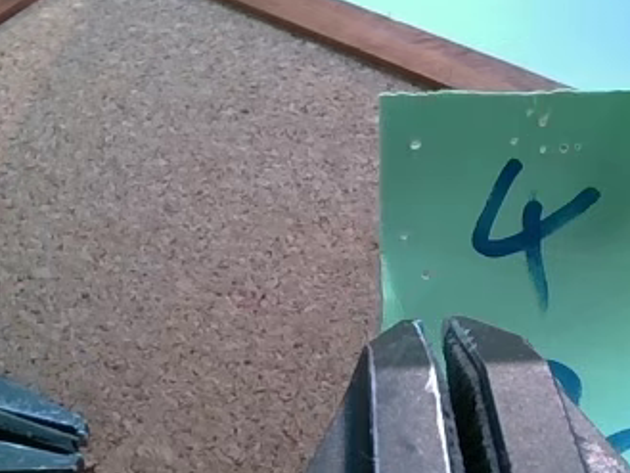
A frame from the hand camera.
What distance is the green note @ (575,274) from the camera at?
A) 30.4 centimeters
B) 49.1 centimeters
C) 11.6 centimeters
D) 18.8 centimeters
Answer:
C) 11.6 centimeters
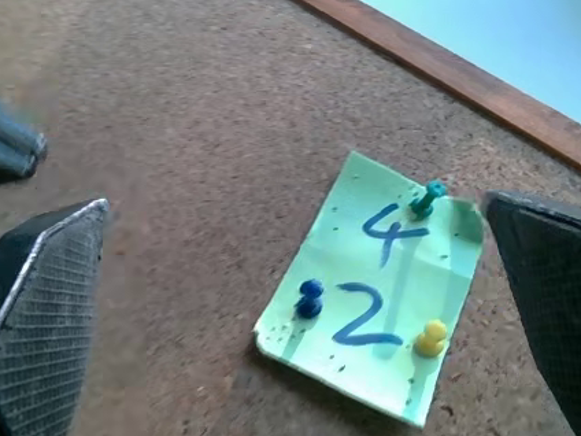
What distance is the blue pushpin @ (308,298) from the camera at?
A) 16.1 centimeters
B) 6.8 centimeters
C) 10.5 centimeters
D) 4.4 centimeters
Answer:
A) 16.1 centimeters
